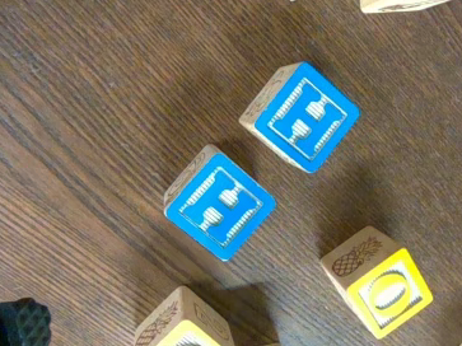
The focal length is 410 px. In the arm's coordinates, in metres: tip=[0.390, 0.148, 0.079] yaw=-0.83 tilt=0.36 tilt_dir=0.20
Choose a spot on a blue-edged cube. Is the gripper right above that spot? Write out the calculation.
Blue-edged cube: pixel (219, 205)
Spot straight below the gripper: (219, 242)
Gap right in the picture ≈ 0.000 m
Gap up in the picture ≈ 0.013 m
Picture right, in the arm's axes = (cos(yaw), sin(yaw)) = (cos(-0.83), sin(-0.83)) = (0.675, -0.738)
Picture up, in the arm's axes = (-sin(yaw), cos(yaw)) = (0.738, 0.675)
Move = gap right × picture right + gap up × picture up = 0.000 × (0.675, -0.738) + 0.013 × (0.738, 0.675) = (0.010, 0.009) m
New position = tip + move = (0.390, 0.148) + (0.010, 0.009) = (0.400, 0.157) m
Distance to move = √(0.010² + 0.009²) = 0.013 m
Lined up (within 0.02 m)? 0.013 < 0.02, so yes
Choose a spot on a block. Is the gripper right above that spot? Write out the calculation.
Block: pixel (301, 116)
Spot straight below the gripper: (219, 242)
Gap right in the picture ≈ 0.030 m
Gap up in the picture ≈ 0.046 m
Picture right, in the arm's axes = (cos(yaw), sin(yaw)) = (cos(-0.83), sin(-0.83)) = (0.675, -0.738)
Picture up, in the arm's axes = (-sin(yaw), cos(yaw)) = (0.738, 0.675)
Move = gap right × picture right + gap up × picture up = 0.030 × (0.675, -0.738) + 0.046 × (0.738, 0.675) = (0.054, 0.009) m
New position = tip + move = (0.390, 0.148) + (0.054, 0.009) = (0.444, 0.157) m
Distance to move = √(0.054² + 0.009²) = 0.055 m
Lined up (within 0.02 m)? 0.055 ≥ 0.02, so no
